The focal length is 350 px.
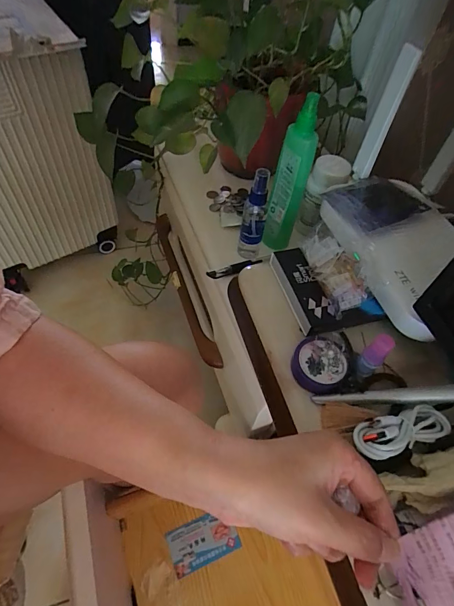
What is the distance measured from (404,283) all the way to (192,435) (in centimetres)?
25.3

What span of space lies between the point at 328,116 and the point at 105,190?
55.1 cm

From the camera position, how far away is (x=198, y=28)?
1.650 ft

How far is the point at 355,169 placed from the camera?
45.6cm

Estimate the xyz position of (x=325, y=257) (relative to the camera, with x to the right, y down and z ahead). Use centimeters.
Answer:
(10.5, -4.8, 37.5)

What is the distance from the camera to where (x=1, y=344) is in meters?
0.25

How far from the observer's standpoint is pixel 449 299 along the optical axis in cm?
28.6

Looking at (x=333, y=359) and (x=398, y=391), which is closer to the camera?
(x=398, y=391)

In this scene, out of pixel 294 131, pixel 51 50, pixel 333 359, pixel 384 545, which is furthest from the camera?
pixel 51 50

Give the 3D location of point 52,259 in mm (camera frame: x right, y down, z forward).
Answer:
(-460, -116, 930)

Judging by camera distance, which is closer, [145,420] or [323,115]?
[145,420]

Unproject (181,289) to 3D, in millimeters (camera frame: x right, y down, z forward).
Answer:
(-82, -25, 639)

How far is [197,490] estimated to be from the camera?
21.3 cm

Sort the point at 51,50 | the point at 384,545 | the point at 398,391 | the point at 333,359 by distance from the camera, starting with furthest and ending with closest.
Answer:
1. the point at 51,50
2. the point at 333,359
3. the point at 398,391
4. the point at 384,545

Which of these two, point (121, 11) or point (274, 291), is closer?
point (274, 291)

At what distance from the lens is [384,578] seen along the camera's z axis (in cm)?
23.9

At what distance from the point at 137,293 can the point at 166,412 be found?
2.346 feet

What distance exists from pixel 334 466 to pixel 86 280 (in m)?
0.86

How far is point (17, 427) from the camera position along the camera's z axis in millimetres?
257

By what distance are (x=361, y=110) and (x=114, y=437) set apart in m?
0.56

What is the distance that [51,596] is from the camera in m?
0.58

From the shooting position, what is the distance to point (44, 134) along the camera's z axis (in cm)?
72.7

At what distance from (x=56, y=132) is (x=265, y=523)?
0.81 meters
